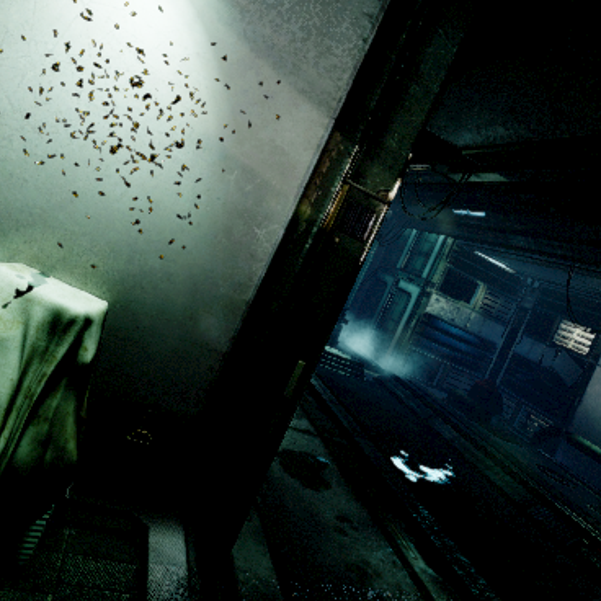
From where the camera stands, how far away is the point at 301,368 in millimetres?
2920

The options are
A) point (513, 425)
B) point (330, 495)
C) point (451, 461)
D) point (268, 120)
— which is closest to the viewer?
point (268, 120)

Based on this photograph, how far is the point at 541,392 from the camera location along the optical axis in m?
14.4

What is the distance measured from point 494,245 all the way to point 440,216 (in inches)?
91.4

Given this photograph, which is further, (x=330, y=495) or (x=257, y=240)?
(x=330, y=495)

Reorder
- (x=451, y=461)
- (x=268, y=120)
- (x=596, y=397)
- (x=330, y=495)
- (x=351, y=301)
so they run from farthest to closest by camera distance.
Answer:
(x=351, y=301)
(x=596, y=397)
(x=451, y=461)
(x=330, y=495)
(x=268, y=120)

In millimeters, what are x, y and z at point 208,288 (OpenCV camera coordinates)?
(-455, -71, 2694)

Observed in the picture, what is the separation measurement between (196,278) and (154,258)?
8.8 inches

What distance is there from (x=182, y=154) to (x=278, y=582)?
304 cm

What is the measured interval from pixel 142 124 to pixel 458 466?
10.1 meters

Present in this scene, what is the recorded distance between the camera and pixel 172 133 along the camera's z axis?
2.49 meters

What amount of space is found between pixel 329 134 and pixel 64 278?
57.4 inches

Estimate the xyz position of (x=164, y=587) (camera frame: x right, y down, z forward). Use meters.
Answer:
(-0.55, 1.18, 2.31)

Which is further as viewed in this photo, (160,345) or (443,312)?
(443,312)

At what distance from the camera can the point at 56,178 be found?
2.42 m

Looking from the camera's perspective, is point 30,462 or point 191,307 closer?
point 30,462

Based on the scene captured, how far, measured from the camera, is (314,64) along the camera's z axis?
2.58 metres

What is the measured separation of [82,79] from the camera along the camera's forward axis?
2.25 meters

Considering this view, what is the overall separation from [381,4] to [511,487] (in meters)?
9.34

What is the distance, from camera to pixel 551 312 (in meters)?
15.0

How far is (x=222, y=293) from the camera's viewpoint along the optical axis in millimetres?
2719

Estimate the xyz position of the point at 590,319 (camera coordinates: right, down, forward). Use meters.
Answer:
(7.97, 0.49, 13.75)

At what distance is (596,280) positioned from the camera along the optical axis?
11.5m
